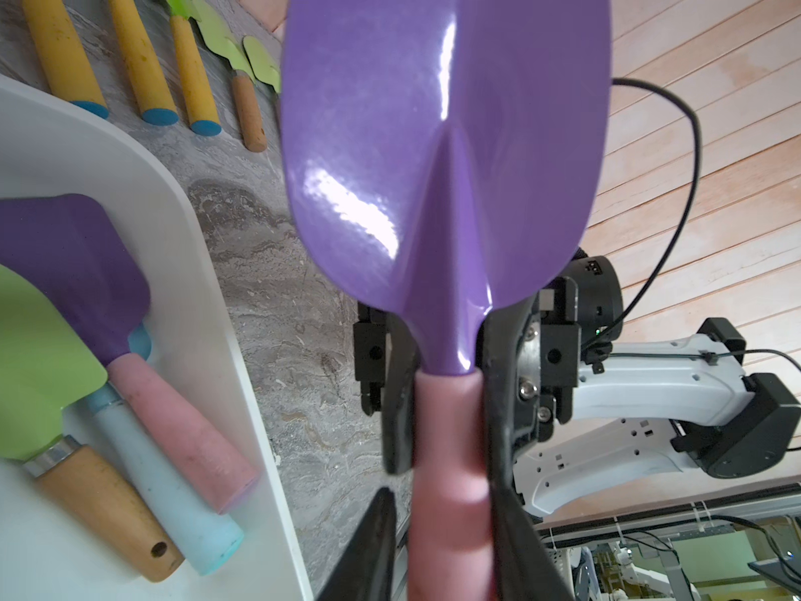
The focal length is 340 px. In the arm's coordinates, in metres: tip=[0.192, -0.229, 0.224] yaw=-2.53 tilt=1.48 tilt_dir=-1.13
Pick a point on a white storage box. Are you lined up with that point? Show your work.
White storage box: pixel (47, 148)
Going straight down, the gripper lands: below the image
Offset right in the image ~ -0.148 m
Offset up in the image ~ 0.145 m
Image right, in the arm's axes = (cos(yaw), sin(yaw)) = (cos(-2.53), sin(-2.53)) = (-0.819, -0.574)
Image up, in the arm's axes = (-sin(yaw), cos(yaw)) = (0.574, -0.819)
Move = offset right * image right + offset up * image up = -0.148 * (-0.819, -0.574) + 0.145 * (0.574, -0.819) = (0.204, -0.034) m
New position = tip + move = (0.192, -0.229) + (0.204, -0.034) = (0.396, -0.263) m
Length of the move = sqrt(0.204**2 + (-0.034)**2) = 0.207 m
Lined up (within 0.02 m)? 0.207 >= 0.02, so no
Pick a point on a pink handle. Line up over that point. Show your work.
Pink handle: pixel (214, 466)
Going straight down, the gripper lands: below the image
Offset right in the image ~ 0.007 m
Offset up in the image ~ 0.050 m
Image right, in the arm's axes = (cos(yaw), sin(yaw)) = (cos(-2.53), sin(-2.53)) = (-0.819, -0.574)
Image up, in the arm's axes = (-sin(yaw), cos(yaw)) = (0.574, -0.819)
Move = offset right * image right + offset up * image up = 0.007 * (-0.819, -0.574) + 0.050 * (0.574, -0.819) = (0.023, -0.045) m
New position = tip + move = (0.192, -0.229) + (0.023, -0.045) = (0.215, -0.274) m
Length of the move = sqrt(0.023**2 + (-0.045)**2) = 0.051 m
Already lined up (within 0.02 m)? 0.051 >= 0.02, so no
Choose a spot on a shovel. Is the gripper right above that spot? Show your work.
Shovel: pixel (444, 117)
Going straight down, the gripper lands: below the image
Offset right in the image ~ -0.075 m
Offset up in the image ~ 0.034 m
Image right, in the arm's axes = (cos(yaw), sin(yaw)) = (cos(-2.53), sin(-2.53)) = (-0.819, -0.574)
Image up, in the arm's axes = (-sin(yaw), cos(yaw)) = (0.574, -0.819)
Move = offset right * image right + offset up * image up = -0.075 * (-0.819, -0.574) + 0.034 * (0.574, -0.819) = (0.081, 0.015) m
New position = tip + move = (0.192, -0.229) + (0.081, 0.015) = (0.273, -0.214) m
Length of the move = sqrt(0.081**2 + 0.015**2) = 0.082 m
Lined up (within 0.02 m)? 0.082 >= 0.02, so no
